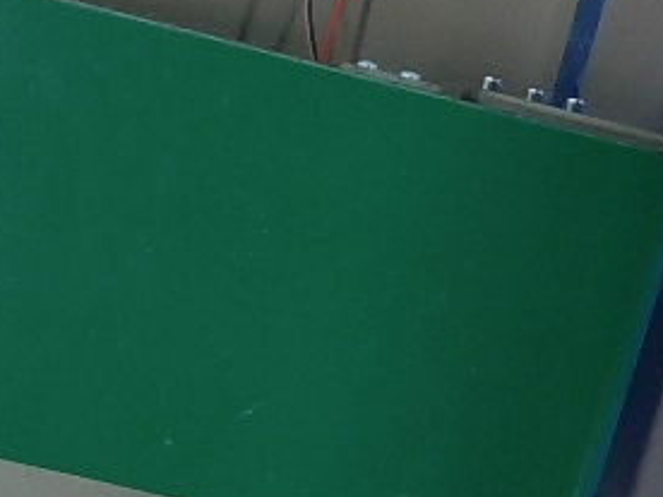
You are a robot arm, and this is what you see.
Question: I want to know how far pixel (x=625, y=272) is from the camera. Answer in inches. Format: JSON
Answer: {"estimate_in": 14.8}

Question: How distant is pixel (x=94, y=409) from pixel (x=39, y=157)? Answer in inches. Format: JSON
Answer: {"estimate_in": 3.3}

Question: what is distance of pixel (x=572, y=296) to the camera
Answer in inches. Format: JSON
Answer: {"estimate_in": 14.7}

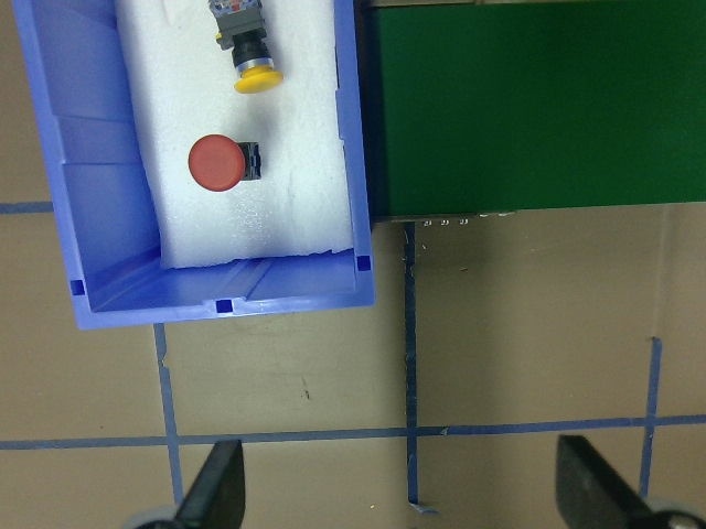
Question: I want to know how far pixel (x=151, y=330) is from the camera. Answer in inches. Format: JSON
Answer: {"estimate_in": 19.3}

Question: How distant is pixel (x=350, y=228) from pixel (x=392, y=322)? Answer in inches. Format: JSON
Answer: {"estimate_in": 4.2}

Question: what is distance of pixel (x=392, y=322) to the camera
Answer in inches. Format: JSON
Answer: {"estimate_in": 19.3}

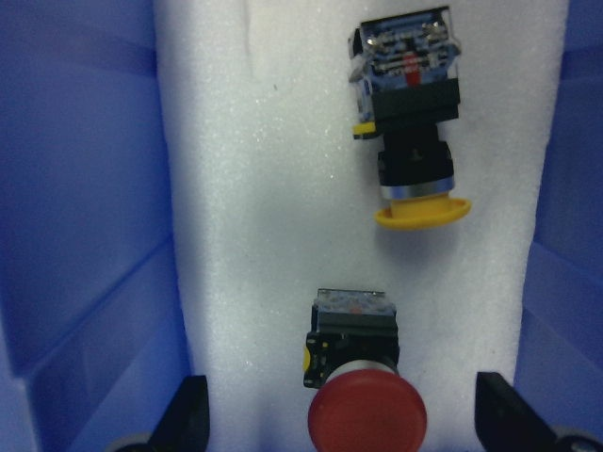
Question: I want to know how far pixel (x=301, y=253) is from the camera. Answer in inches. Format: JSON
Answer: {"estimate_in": 8.1}

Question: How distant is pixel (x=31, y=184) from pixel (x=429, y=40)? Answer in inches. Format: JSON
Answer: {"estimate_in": 5.3}

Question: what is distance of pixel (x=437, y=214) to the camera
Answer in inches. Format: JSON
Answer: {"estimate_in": 6.7}

